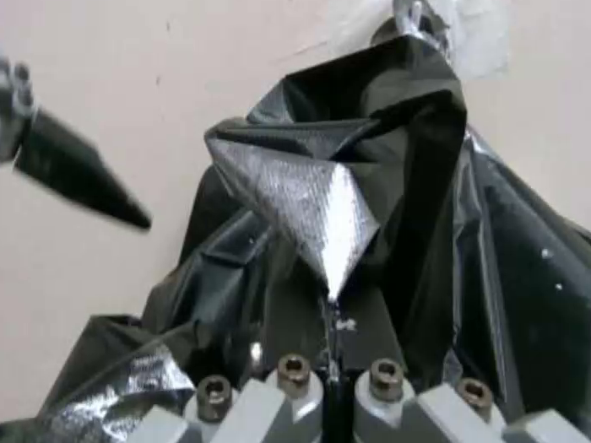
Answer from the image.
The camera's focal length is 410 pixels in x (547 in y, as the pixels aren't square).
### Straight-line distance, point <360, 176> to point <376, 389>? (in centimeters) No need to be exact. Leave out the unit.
6

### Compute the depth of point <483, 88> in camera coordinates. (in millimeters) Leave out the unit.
313

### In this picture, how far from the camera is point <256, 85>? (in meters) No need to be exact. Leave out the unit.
0.36

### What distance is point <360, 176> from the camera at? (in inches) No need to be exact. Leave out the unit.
5

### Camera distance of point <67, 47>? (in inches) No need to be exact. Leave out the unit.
16

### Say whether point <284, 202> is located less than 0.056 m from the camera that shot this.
nope

